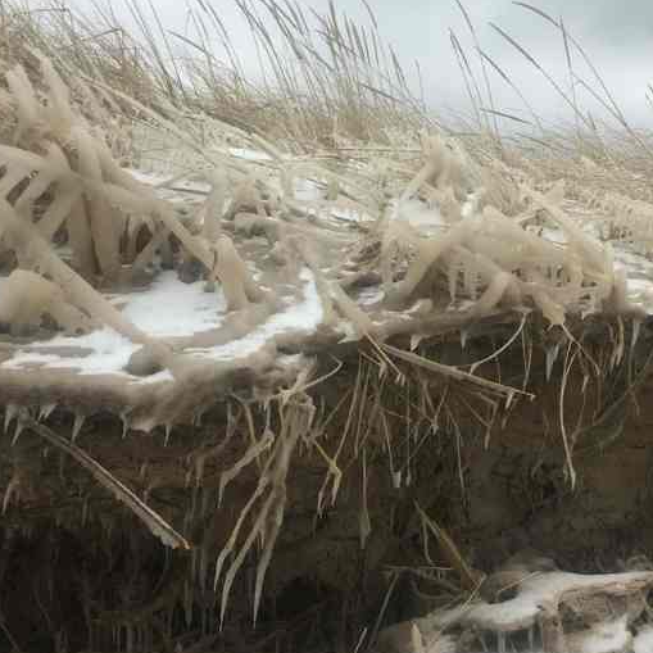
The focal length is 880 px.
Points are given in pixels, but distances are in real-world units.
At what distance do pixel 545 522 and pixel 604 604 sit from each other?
0.21m

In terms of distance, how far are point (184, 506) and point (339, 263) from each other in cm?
39

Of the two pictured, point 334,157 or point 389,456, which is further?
point 334,157

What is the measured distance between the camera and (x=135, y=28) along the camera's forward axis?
5.34 ft

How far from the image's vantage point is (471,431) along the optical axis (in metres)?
1.28

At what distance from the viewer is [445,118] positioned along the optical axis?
1.58 m

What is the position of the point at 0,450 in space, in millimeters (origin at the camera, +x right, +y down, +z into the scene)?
(-379, 144, 1097)

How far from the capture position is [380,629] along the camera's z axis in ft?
4.19

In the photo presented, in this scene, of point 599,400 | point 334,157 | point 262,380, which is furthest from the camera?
point 334,157

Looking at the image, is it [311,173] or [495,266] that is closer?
[495,266]

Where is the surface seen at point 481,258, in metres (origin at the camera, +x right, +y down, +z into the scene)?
(0.21, -0.09, 1.16)

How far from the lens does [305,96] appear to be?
5.81 ft

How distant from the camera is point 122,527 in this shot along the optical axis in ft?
4.08

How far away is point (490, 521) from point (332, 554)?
0.78 feet

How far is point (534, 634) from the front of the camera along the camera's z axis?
1126mm

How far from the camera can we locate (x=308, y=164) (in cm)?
144

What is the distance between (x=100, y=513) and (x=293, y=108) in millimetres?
899

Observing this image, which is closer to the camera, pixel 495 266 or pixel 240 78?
pixel 495 266

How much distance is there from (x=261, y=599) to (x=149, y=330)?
1.53 ft

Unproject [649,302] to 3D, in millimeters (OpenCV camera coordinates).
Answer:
(452, -33, 1192)

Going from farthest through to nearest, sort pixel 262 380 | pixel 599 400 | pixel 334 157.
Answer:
pixel 334 157
pixel 599 400
pixel 262 380

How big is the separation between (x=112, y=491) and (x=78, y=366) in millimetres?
178

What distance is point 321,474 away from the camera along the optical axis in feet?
3.98
